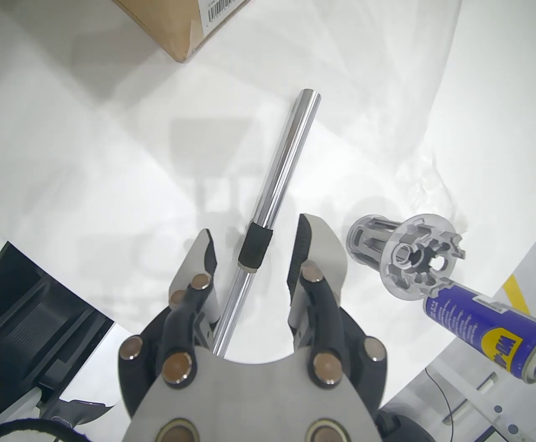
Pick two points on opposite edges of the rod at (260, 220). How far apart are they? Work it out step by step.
True span ≈ 1.8 cm
Edge pixels: (252, 218), (273, 225)
Span in the image = √((273 − 252)² + (225 − 218)²) = 22 px
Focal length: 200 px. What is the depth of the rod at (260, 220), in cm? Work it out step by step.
Distance from the camera = focal length × true span / span in the image = 200 × 1.8 / 22 = 16.4 cm
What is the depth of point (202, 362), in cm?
5.8
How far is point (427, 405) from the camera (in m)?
1.115
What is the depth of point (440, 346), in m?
0.216
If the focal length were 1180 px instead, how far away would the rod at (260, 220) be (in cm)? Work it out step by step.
Distance from the camera = focal length × true span / span in the image = 1180 × 1.8 / 22 = 96.5 cm
